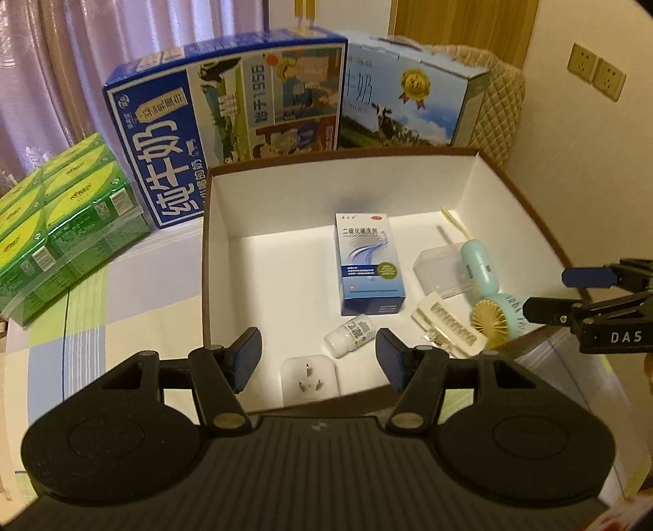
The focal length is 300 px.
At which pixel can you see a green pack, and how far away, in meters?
(61, 229), 0.271 meters

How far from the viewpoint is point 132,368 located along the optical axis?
0.077 metres

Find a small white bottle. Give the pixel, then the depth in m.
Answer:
(351, 332), 0.289 m

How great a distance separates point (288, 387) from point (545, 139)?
0.911 meters

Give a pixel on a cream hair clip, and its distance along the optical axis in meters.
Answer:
(449,327), 0.288 meters

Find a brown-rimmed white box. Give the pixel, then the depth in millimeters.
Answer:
(206,262), 230 millimeters

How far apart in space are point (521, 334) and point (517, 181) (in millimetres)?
774

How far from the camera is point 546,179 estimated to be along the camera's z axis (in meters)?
0.697

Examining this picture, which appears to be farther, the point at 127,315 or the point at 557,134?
the point at 557,134

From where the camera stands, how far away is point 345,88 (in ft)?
1.434

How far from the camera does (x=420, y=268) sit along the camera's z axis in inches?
14.13

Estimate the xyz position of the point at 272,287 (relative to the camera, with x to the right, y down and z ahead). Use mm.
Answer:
(-53, 32, 345)

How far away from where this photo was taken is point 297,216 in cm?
37.8

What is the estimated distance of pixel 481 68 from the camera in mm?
341

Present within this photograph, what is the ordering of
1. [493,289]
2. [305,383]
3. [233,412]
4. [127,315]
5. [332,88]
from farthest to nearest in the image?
[332,88] > [127,315] > [493,289] > [305,383] > [233,412]

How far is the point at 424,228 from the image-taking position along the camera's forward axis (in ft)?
1.343

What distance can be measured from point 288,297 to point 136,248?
23.0 centimetres

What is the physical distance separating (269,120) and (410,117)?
20.4 centimetres

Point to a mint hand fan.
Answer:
(490, 302)

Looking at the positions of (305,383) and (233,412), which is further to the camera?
(305,383)

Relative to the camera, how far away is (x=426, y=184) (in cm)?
37.9

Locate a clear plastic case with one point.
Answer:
(439,266)

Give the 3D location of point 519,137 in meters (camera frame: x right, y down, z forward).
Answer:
(0.612, -0.372, 0.726)
